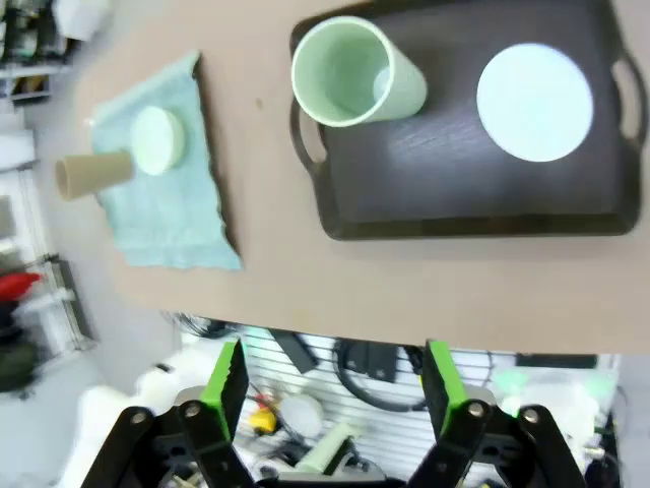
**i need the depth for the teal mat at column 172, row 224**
Approx. 647 mm

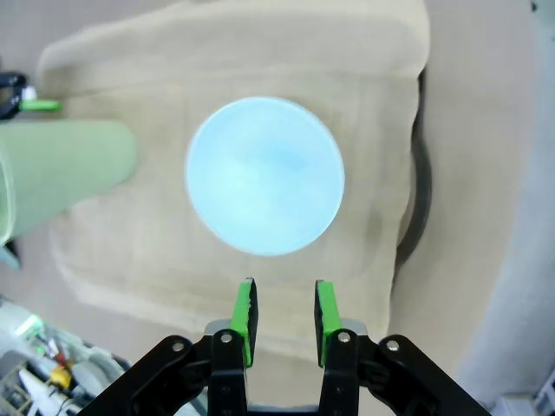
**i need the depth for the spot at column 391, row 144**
Approx. 236 mm

